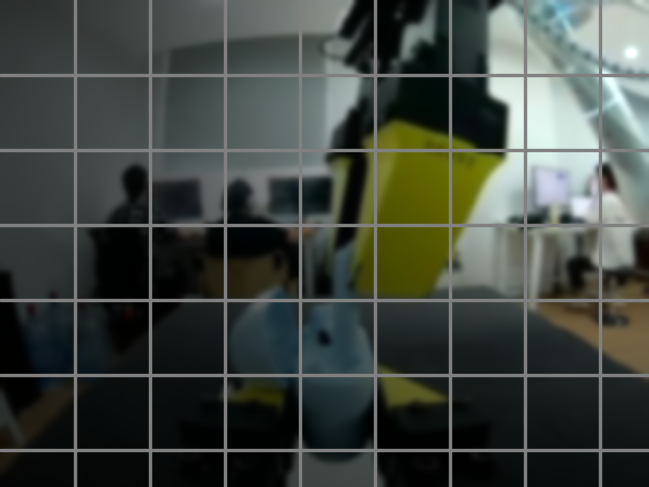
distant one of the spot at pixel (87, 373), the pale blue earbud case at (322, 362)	The spot at pixel (87, 373).
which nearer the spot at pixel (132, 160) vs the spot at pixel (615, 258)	The spot at pixel (615, 258).
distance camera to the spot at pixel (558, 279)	9 feet.
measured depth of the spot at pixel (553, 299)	8 feet.
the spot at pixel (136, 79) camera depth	9 feet.
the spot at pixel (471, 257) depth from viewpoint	9 feet.
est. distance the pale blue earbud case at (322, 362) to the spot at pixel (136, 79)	12 feet.
